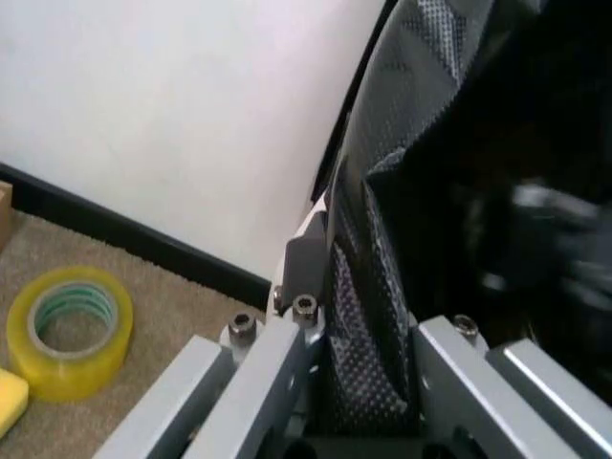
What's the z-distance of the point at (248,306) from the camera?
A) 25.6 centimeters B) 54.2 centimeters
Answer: B
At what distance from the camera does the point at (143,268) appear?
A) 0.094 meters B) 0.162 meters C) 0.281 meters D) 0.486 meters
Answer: D
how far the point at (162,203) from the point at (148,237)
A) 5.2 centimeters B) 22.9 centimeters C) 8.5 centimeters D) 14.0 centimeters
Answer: A
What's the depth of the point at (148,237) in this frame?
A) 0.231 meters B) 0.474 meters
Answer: B
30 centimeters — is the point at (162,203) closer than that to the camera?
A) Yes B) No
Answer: B
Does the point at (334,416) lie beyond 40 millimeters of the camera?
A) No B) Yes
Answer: B
